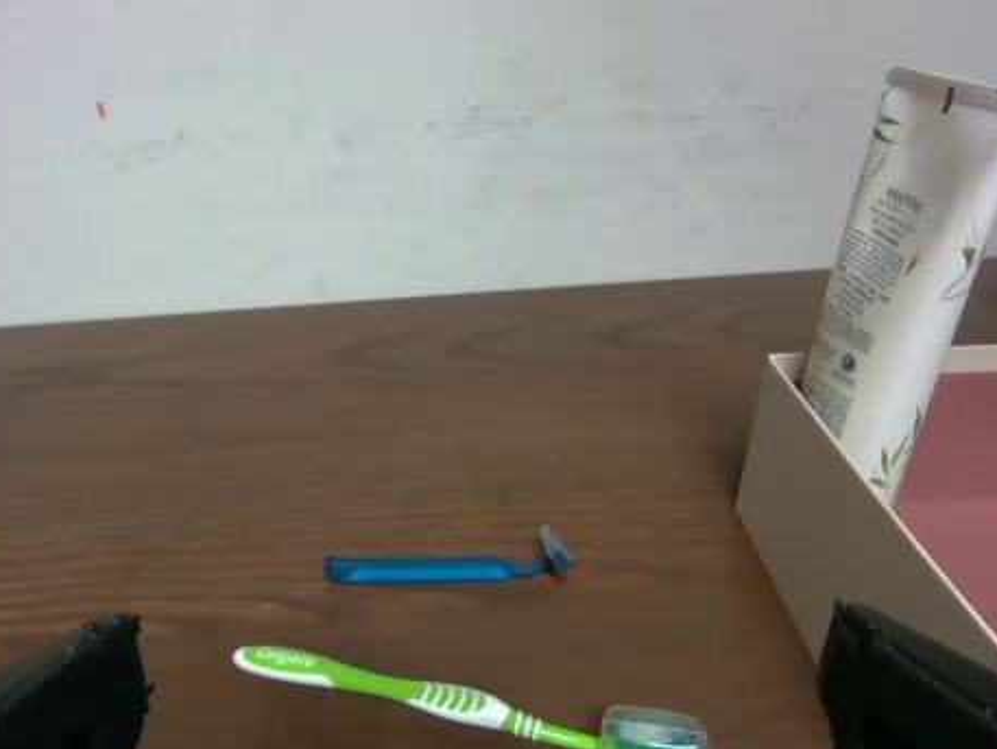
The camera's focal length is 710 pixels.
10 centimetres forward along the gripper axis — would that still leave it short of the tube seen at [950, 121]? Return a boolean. True
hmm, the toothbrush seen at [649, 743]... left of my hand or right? Right
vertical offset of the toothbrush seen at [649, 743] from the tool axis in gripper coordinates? Down by 15 centimetres
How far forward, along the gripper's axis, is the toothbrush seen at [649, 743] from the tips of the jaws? 10 centimetres
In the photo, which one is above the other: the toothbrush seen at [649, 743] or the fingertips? The fingertips
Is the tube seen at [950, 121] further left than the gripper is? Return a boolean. False
